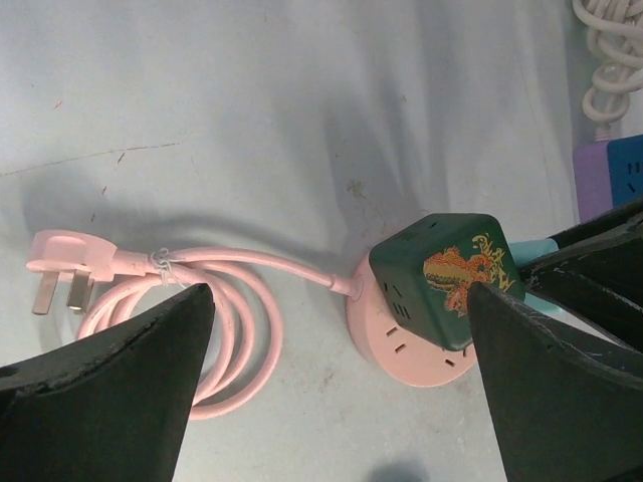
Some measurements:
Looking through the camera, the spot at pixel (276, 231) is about 26.7 centimeters away.
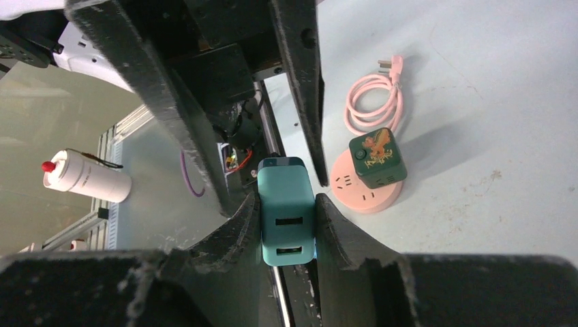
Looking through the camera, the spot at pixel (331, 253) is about 7.7 centimeters away.
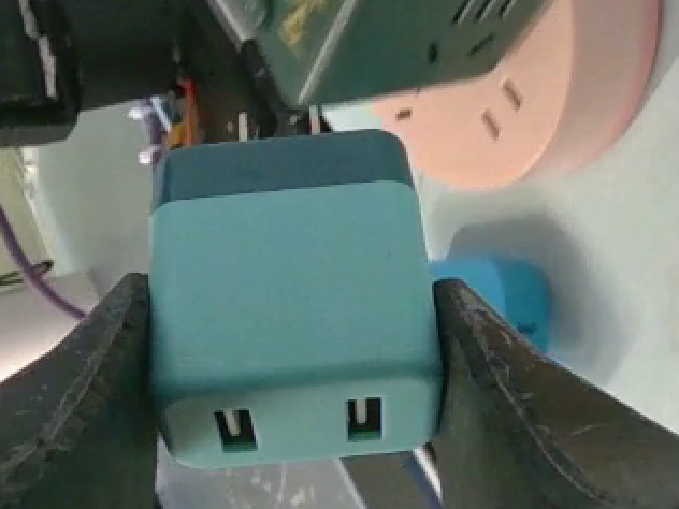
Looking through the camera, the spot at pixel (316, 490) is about 49.1 centimeters away.
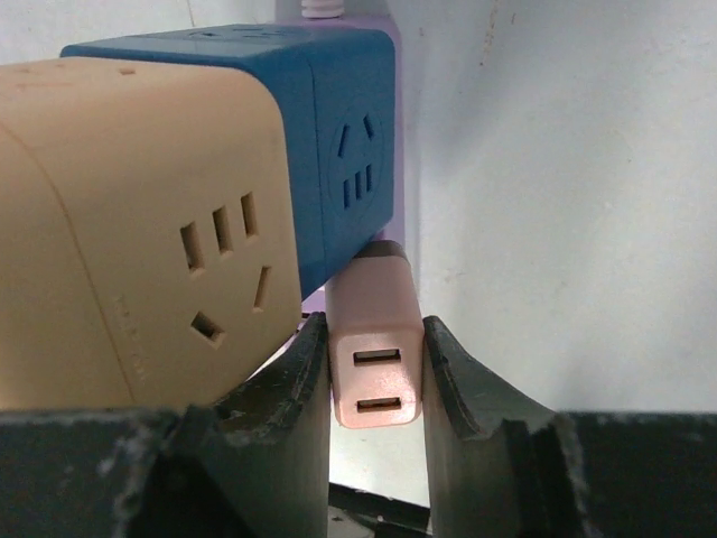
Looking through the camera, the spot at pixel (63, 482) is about 3.3 centimeters away.
